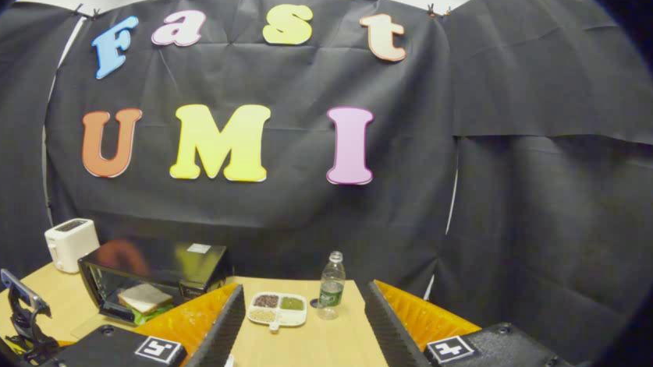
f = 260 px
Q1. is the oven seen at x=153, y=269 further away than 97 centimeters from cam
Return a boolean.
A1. False

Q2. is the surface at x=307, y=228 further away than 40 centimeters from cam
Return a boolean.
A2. True

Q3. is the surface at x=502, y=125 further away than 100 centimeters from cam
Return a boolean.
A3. False

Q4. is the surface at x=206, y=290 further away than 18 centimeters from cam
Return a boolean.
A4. True

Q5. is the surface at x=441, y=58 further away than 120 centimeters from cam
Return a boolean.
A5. False

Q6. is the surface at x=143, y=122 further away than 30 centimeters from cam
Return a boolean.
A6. True

